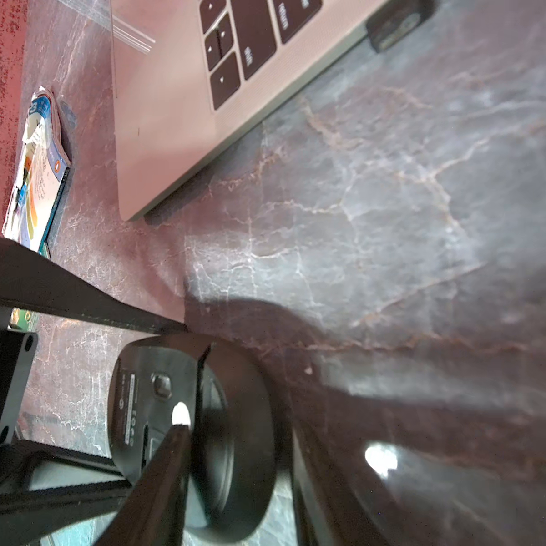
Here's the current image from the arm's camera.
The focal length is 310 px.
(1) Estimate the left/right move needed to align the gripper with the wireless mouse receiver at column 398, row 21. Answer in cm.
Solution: Right: 4.2 centimeters.
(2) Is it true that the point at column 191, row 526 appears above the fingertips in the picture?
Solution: No.
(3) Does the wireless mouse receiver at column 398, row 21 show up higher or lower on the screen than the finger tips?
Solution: Higher.
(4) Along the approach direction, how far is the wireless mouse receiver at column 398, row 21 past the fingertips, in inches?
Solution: Around 1.5 inches.
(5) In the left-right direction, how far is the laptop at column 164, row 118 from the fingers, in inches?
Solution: Left: 1.6 inches.
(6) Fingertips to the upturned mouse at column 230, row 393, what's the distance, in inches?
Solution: Around 0.7 inches.
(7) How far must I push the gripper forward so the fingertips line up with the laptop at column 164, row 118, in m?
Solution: Around 0.114 meters.
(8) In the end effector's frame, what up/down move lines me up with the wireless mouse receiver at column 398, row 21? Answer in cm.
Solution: Up: 10.6 centimeters.
